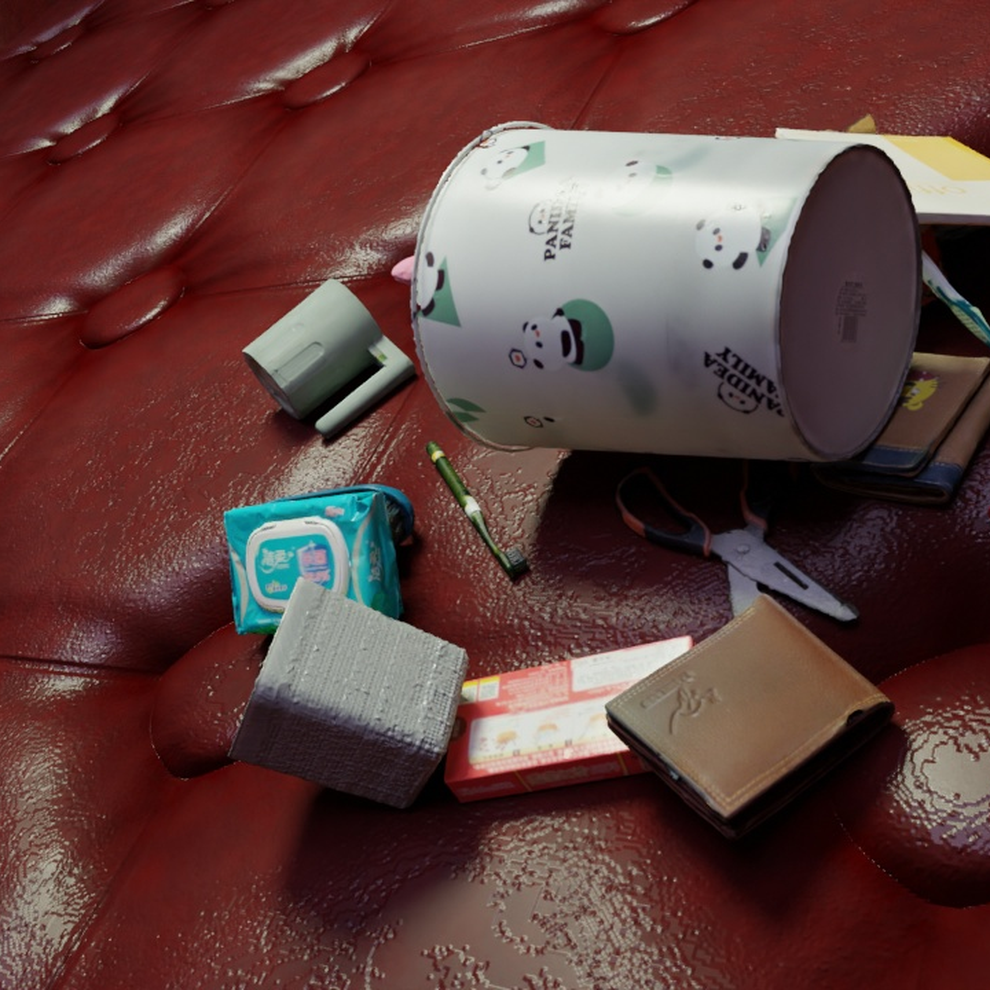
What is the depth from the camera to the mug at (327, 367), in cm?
111.4
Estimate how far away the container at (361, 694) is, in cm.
74.8
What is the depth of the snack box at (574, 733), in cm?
73.6
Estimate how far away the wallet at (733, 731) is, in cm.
66.8
